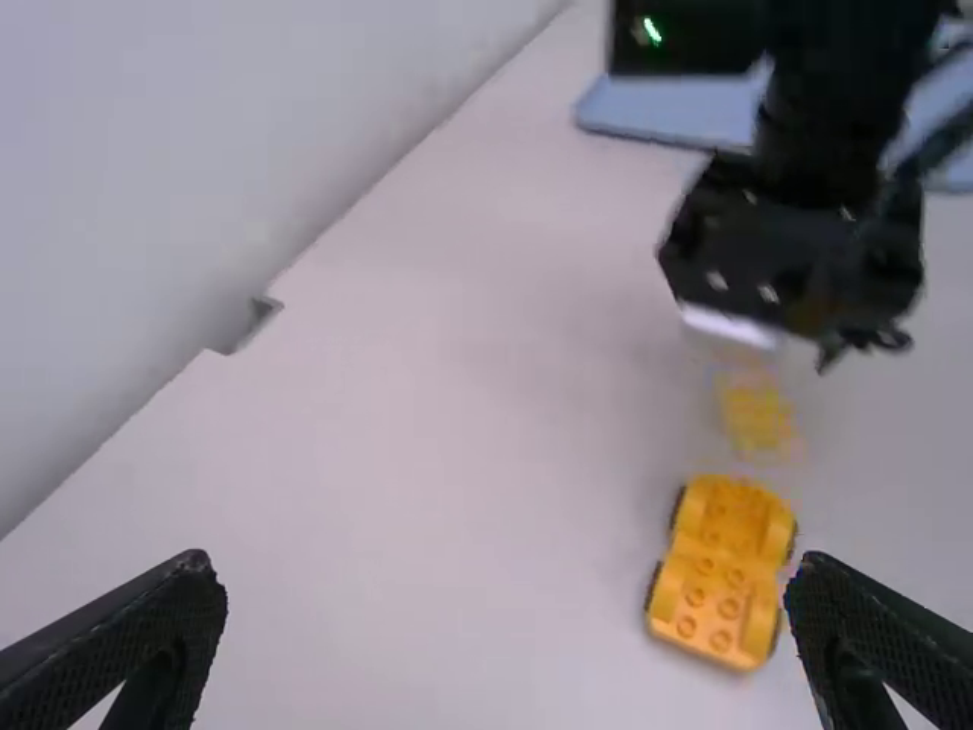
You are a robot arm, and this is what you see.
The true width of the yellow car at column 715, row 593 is 53 mm.
